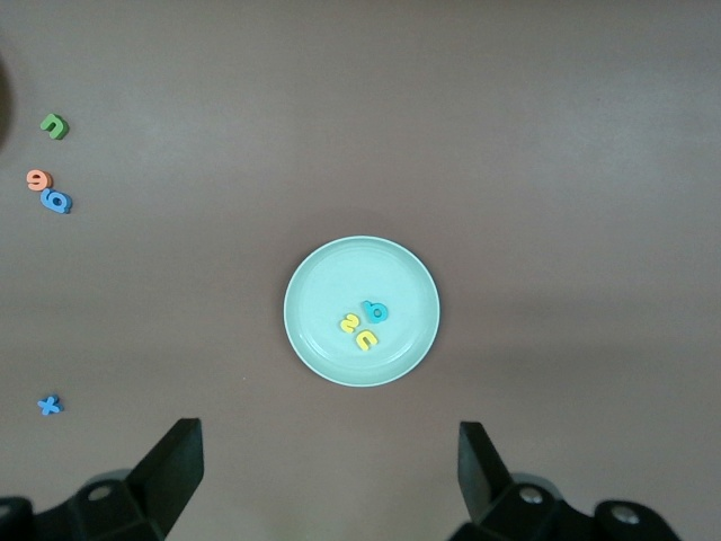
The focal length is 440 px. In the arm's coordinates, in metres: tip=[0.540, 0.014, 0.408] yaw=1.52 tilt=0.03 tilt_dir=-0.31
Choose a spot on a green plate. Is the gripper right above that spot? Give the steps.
Green plate: at (339, 283)
Spot straight below the gripper: (354, 274)
Error right in the image ≈ -0.018 m
Error up in the image ≈ -0.012 m
Image right, in the arm's axes = (cos(yaw), sin(yaw)) = (cos(1.52), sin(1.52)) = (0.051, 0.999)
Image up, in the arm's axes = (-sin(yaw), cos(yaw)) = (-0.999, 0.051)
Move = error right × image right + error up × image up = -0.018 × (0.051, 0.999) + (-0.012) × (-0.999, 0.051) = (0.011, -0.019) m
Target = tip + move = (0.540, 0.014) + (0.011, -0.019) = (0.551, -0.005) m
Length of the move = √(0.011² + (-0.019)²) = 0.022 m
Lined up (within 0.02 m)? 0.022 ≥ 0.02, so no
